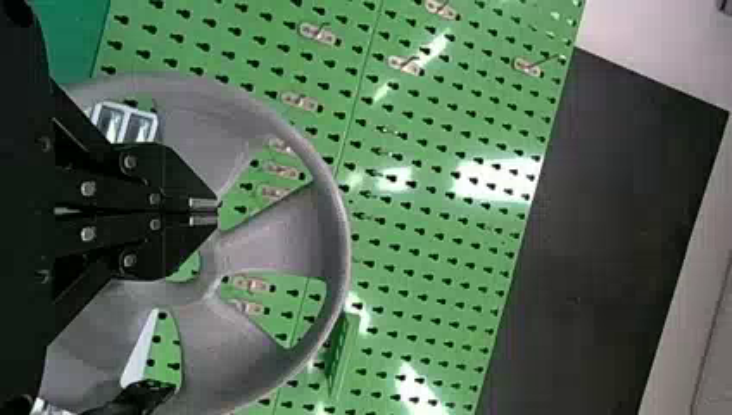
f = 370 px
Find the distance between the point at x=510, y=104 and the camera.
roughly 35.4 in
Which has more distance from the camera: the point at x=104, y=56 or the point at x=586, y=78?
the point at x=586, y=78
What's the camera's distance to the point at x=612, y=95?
roughly 40.5 in
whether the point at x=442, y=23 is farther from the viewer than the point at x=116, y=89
yep
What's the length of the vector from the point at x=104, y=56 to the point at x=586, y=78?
roughly 45.0 in
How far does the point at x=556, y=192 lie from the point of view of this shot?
roughly 40.0 in
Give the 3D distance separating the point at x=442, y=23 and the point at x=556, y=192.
roughly 21.3 in
